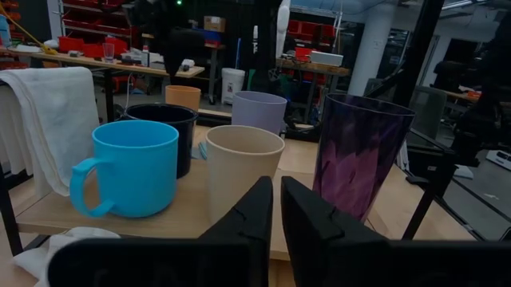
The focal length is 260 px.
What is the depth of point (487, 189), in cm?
288.9
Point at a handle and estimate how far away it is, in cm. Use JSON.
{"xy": [85, 166], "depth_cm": 22.9}
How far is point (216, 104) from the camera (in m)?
5.197
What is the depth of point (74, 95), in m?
0.304
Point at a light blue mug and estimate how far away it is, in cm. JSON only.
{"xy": [133, 160], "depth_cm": 25.2}
